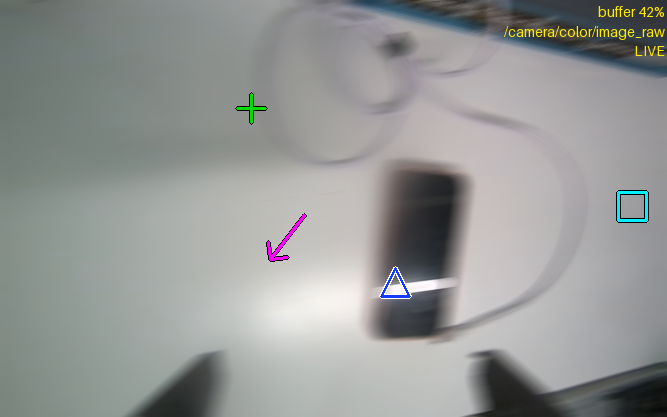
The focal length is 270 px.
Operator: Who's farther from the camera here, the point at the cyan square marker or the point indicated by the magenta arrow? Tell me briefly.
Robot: That would be the point at the cyan square marker.
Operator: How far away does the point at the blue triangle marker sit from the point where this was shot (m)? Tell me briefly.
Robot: Depth: 0.239 meters.
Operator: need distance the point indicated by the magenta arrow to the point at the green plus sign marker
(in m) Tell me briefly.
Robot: ~0.112 meters
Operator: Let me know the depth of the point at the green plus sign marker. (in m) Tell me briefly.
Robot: 0.209 meters, roughly.
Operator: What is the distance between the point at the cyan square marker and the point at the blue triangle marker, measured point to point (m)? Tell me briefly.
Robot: About 0.314 meters, straight-line.
